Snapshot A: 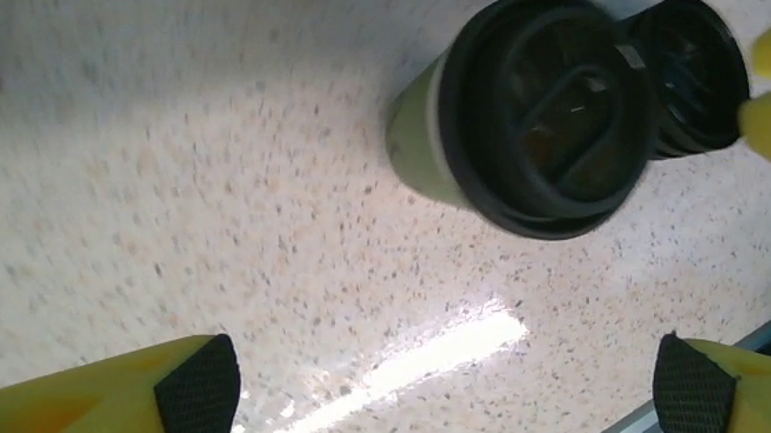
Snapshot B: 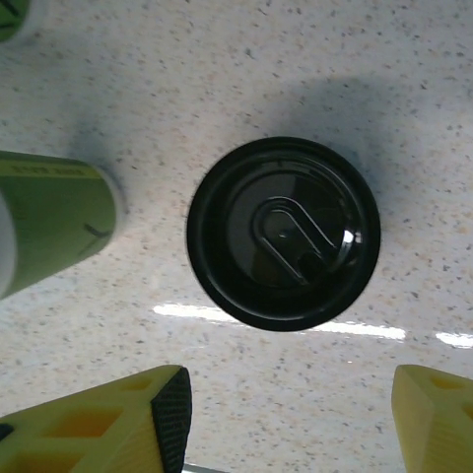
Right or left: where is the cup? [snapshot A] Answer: Right.
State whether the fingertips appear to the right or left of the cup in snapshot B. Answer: Right.
